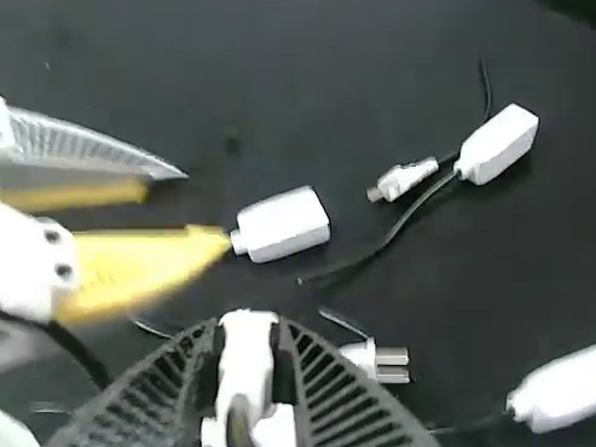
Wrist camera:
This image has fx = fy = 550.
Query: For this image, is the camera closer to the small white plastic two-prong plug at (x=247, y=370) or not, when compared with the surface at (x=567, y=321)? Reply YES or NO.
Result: YES
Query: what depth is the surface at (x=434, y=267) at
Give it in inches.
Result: 12.1
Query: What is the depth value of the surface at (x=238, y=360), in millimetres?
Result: 116
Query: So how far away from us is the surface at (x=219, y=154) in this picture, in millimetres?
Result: 368
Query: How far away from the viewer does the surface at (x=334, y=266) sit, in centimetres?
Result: 31.6
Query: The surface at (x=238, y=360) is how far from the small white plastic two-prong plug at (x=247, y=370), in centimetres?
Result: 0.3
